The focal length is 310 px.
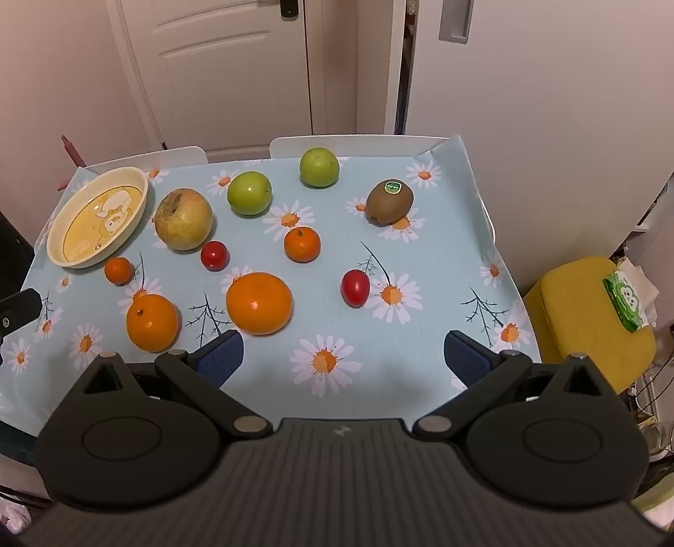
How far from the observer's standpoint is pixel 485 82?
412 millimetres

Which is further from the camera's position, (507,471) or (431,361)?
(431,361)

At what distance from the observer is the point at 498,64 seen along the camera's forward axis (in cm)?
38.2

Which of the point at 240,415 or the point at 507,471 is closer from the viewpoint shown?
the point at 507,471

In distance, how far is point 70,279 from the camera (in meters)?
0.329

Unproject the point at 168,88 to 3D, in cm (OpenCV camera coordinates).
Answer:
(-76.6, -75.8, 109.8)

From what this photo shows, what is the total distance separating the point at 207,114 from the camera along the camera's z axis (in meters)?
1.237

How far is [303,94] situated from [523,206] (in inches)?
38.90

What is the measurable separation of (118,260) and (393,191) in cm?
34.4

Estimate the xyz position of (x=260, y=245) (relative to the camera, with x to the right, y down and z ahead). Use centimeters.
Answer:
(-9.4, -1.6, 36.0)

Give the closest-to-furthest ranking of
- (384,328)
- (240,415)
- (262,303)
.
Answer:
(240,415) → (262,303) → (384,328)

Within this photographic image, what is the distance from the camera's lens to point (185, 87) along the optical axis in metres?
1.109

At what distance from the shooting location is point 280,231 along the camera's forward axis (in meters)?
0.372

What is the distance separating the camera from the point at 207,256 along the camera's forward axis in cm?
32.2

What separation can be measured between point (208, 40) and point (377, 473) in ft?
4.562

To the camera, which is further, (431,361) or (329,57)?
(329,57)

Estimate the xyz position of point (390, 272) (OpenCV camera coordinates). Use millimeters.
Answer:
(54, 14, 337)

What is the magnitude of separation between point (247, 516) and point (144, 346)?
0.289 m

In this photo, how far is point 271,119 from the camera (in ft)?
4.228

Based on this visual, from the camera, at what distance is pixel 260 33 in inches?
37.70

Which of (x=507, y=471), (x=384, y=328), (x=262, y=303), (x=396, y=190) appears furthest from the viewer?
(x=396, y=190)

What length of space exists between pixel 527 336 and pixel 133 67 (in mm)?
1595

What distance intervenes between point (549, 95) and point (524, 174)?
194 millimetres
